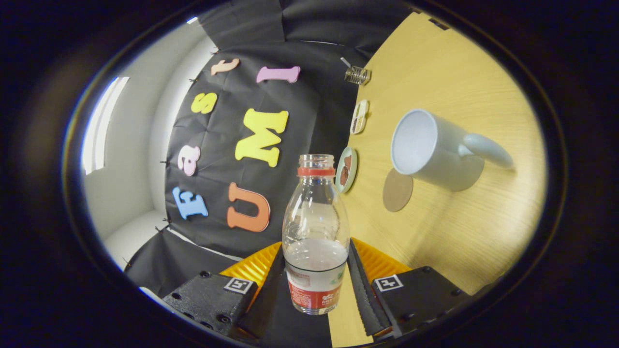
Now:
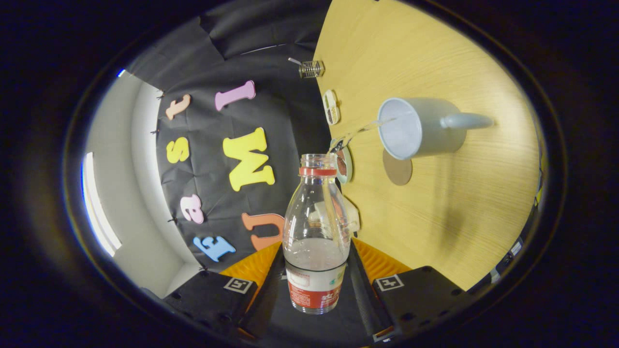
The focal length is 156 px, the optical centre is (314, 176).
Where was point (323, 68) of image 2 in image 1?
[369, 78]
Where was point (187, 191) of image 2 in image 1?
[193, 141]
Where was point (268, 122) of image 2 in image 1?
[296, 109]
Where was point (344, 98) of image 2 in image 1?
[374, 111]
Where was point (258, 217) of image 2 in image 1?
[244, 192]
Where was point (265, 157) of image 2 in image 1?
[277, 140]
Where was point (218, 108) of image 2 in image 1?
[258, 80]
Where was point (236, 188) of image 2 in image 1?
[237, 157]
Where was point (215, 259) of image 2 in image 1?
[184, 216]
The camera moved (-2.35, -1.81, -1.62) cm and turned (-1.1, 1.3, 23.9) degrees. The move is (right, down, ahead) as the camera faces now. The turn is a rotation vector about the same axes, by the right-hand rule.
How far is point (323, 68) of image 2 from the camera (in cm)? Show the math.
Match in image 1: (369, 78)
Lens distortion: too large to triangulate
Depth ≈ 52.8 cm
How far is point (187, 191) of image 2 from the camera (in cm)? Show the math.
Match in image 1: (193, 141)
Lens distortion: too large to triangulate
Depth ≈ 78.0 cm
